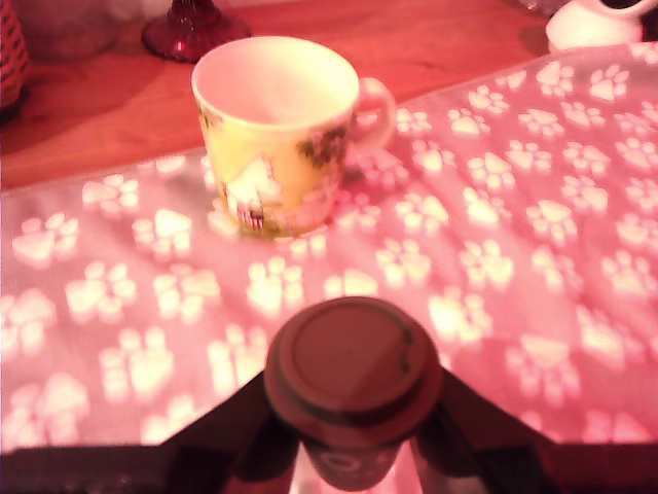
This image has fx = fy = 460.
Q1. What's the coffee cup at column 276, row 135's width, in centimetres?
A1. 10.7

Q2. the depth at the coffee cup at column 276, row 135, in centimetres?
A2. 20.5

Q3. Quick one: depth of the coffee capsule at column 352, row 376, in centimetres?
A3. 8.5

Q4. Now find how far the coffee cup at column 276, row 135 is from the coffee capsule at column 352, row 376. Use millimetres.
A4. 143

